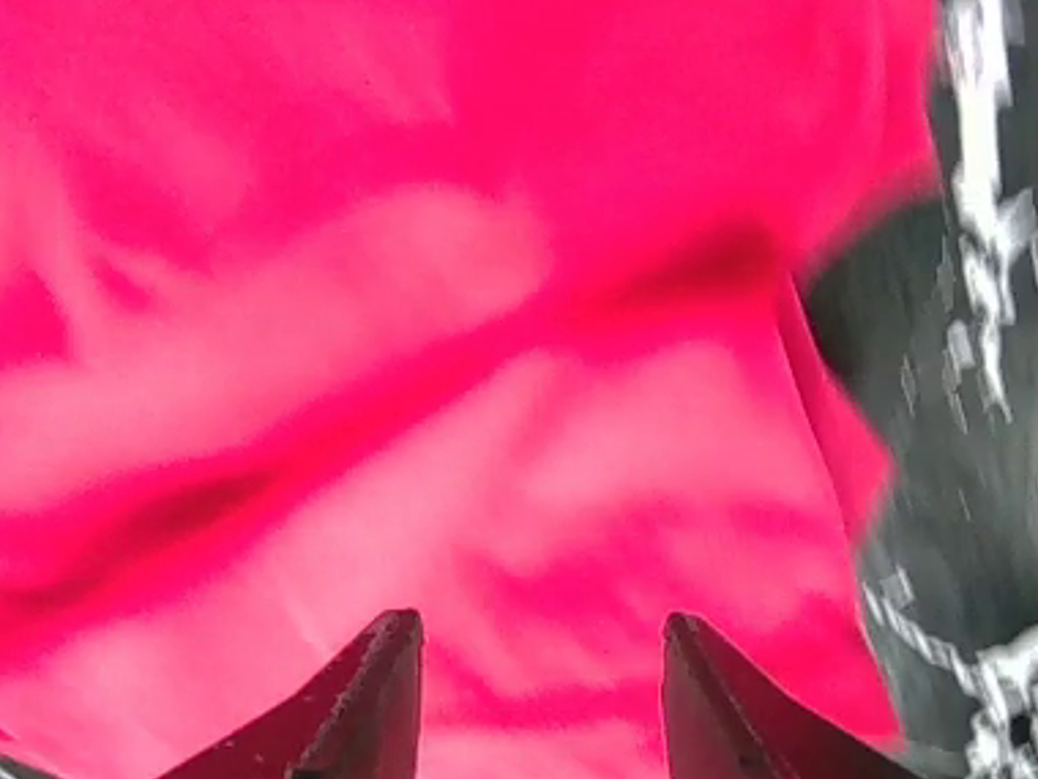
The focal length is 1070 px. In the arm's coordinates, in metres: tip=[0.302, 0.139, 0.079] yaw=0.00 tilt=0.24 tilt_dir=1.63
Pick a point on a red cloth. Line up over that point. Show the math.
Red cloth: at (206, 258)
Going straight down, the gripper lands at: (542, 447)
Error right in the picture: about -0.055 m
Error up in the picture: about 0.033 m
Picture right, in the arm's axes = (cos(yaw), sin(yaw)) = (cos(0.00), sin(0.00)) = (1.000, 0.000)
Picture up, in the arm's axes = (-sin(yaw), cos(yaw)) = (0.000, 1.000)
Move = error right * picture right + error up * picture up = -0.055 * (1.000, 0.000) + 0.033 * (0.000, 1.000) = (-0.055, 0.033) m
New position = tip + move = (0.302, 0.139) + (-0.055, 0.033) = (0.247, 0.172) m
Distance to move = sqrt((-0.055)^2 + 0.033^2) = 0.064 m
Lined up before moving (within 0.02 m)? 0.064 >= 0.02, so no
